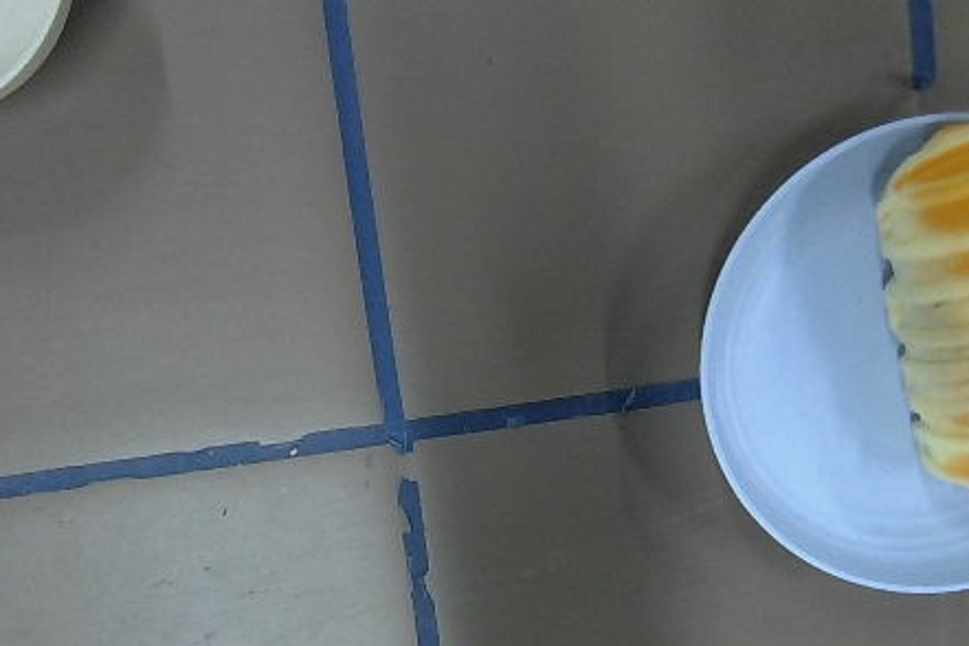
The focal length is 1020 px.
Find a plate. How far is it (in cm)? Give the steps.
Location: (800, 372)
Opposite edges: (817, 159), (923, 592)
Size in pixels = √((923 - 817)² + (592 - 159)²) = 446 px
Physical size ≈ 19.1 cm
Distance from the camera = focal length · physical size / size in pixels = 1020 · 19.1 / 446 = 43.7 cm
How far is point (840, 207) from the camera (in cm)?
43.3
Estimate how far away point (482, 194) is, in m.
0.444
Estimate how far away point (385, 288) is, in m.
0.452
